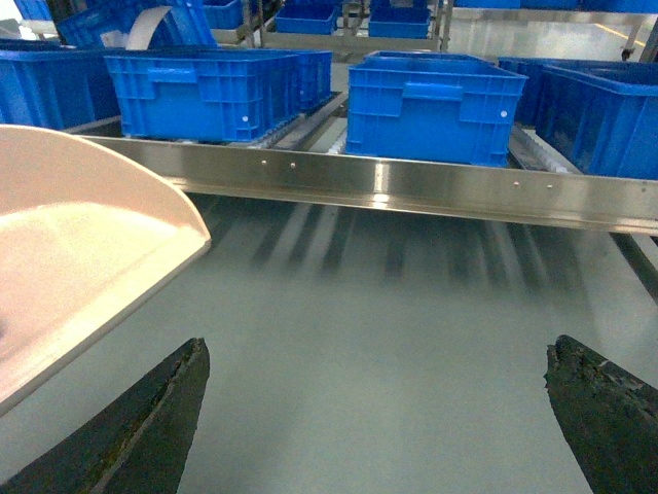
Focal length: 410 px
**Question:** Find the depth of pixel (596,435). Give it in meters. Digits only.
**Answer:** 0.083

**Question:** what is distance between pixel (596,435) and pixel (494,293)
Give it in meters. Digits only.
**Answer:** 0.988

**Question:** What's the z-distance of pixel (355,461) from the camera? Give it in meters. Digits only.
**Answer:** 0.685

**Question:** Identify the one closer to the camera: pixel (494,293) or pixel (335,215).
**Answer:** pixel (494,293)

